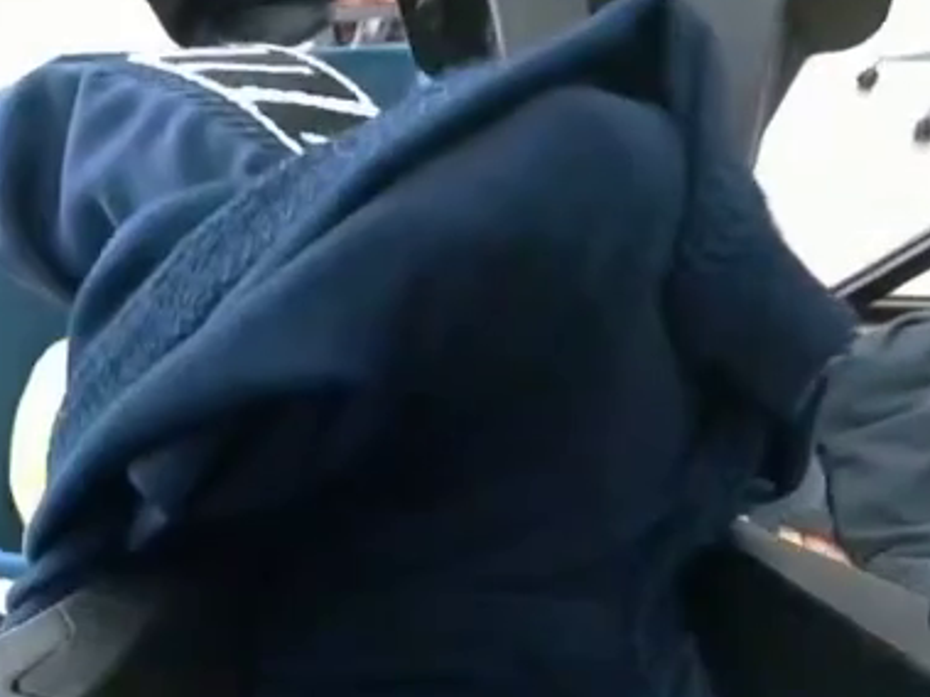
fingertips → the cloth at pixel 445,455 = 27 millimetres
